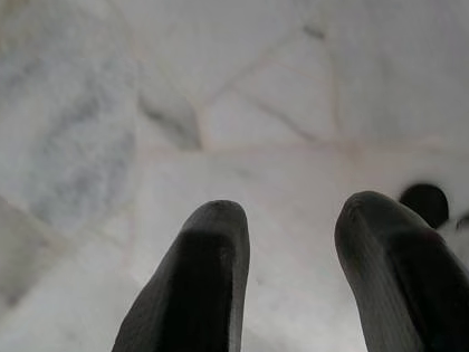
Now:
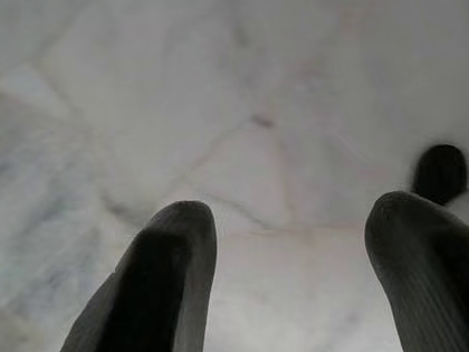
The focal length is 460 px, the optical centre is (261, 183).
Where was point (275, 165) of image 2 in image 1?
[326, 78]
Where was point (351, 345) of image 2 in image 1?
hidden
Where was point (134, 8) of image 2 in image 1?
out of view
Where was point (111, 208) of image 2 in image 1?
[149, 113]
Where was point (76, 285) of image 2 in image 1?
[105, 189]
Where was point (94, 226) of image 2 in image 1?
[130, 129]
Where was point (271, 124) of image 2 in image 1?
[327, 36]
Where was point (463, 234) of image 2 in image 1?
on the gripper
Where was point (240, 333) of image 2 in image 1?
[274, 246]
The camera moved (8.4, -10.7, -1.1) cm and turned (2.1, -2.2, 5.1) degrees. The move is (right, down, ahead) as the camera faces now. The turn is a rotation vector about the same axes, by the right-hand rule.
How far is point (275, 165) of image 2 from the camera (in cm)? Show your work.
In image 1: (326, 78)
Lens distortion: small
Corrected for the turn = (326, 78) rotated by (-2.1, 2.2, -5.1) degrees = (335, 89)
Shift in y = 89 - 165 = -76 px
Pixels from centre = 89 - 183 = -94 px
Depth = (focal length * move down - pixels from centre * move ahead) / shift = (460 * (-10.7) - (-94) * (-1.1)) / (-76) = (-4922 - 103.4) / (-76) = -5025.4 / (-76) = 66.1 cm
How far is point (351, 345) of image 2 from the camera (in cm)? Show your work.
In image 1: hidden, so can't triangulate
Depth by eye ~ 64.3 cm
